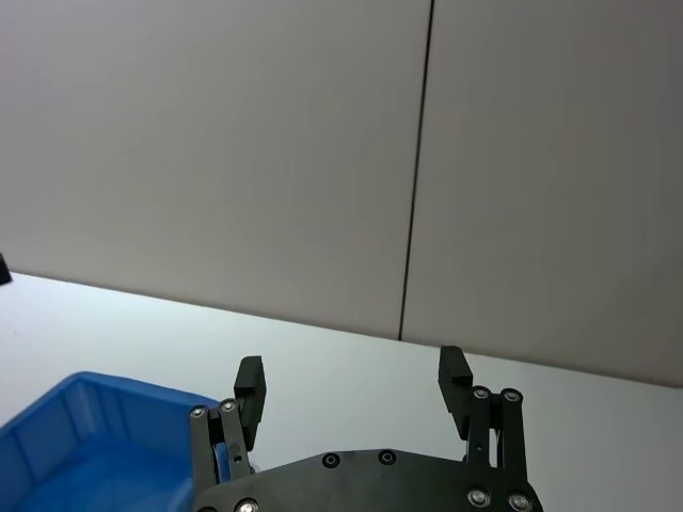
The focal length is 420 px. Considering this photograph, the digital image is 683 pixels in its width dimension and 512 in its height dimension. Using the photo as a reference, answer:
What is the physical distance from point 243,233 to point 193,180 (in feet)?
0.334

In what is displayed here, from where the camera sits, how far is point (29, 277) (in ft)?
2.353

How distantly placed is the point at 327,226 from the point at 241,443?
438mm

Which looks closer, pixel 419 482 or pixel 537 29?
pixel 419 482

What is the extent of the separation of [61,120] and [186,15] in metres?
0.265

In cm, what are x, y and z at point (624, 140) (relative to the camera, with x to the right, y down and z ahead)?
(29.1, -11.9, 42.5)

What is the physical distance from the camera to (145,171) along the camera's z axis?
61.3 cm

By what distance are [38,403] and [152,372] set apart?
15.9 cm

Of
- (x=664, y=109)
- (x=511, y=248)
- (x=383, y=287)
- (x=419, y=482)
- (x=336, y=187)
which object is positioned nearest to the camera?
(x=419, y=482)

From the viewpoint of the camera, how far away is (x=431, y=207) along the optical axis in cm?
51.1

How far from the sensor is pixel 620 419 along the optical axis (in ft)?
1.505

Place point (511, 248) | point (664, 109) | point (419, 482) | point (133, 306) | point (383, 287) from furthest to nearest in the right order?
point (133, 306) → point (383, 287) → point (511, 248) → point (664, 109) → point (419, 482)

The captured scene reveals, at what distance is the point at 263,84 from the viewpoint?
0.512 meters

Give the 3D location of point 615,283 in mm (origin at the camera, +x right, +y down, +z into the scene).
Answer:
(319, 31, 482)

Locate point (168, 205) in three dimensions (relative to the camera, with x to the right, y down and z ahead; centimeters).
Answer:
(-25.6, -7.6, 62.5)

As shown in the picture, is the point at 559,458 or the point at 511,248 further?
the point at 511,248

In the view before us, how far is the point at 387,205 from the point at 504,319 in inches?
8.29

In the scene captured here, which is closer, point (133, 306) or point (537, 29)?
point (537, 29)

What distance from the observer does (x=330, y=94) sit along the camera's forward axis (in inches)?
19.45

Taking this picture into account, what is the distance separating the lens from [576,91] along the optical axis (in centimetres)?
42.1

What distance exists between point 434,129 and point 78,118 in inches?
19.94

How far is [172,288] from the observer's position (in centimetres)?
68.3

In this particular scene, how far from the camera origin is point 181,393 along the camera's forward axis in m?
0.382
